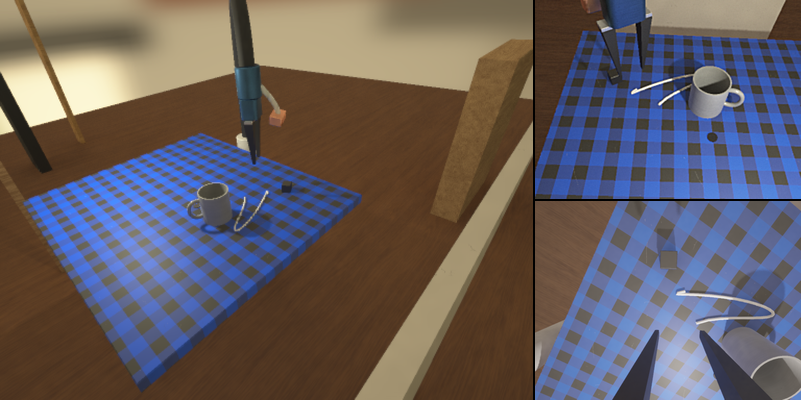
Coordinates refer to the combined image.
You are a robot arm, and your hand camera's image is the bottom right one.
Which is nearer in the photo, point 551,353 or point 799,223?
point 799,223

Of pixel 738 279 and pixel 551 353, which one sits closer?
pixel 738 279

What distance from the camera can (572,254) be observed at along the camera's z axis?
36.25 inches

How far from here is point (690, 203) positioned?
0.19m

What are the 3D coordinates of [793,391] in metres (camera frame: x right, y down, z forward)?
(0.186, 0.136, 0.167)

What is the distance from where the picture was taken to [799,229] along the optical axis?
19.4cm

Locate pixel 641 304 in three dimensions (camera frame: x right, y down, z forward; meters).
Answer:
(-0.053, 0.008, 0.223)

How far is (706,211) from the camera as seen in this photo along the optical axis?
188 mm

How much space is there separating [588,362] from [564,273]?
105.6 cm

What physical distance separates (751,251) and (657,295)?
18.8 cm

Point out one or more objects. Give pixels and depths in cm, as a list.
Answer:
- mug (759, 352): 16.6 cm
- cube (668, 260): 17.9 cm

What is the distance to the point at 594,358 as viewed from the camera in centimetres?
25.0

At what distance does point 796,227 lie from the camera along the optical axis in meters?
0.19

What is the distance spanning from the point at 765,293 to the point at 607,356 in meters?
0.35

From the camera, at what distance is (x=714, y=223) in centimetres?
19.2

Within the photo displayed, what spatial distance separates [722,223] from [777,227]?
0.313 feet

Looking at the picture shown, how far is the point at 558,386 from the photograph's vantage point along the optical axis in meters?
0.27

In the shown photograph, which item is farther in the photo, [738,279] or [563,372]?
[563,372]
